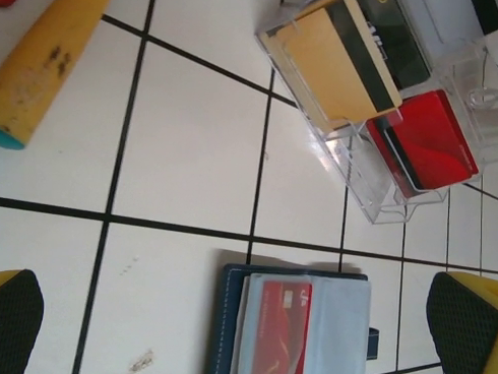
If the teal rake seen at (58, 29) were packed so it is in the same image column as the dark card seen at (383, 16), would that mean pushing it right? yes
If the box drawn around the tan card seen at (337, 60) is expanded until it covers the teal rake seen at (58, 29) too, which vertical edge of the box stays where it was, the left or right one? right
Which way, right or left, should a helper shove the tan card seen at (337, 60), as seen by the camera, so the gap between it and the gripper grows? right
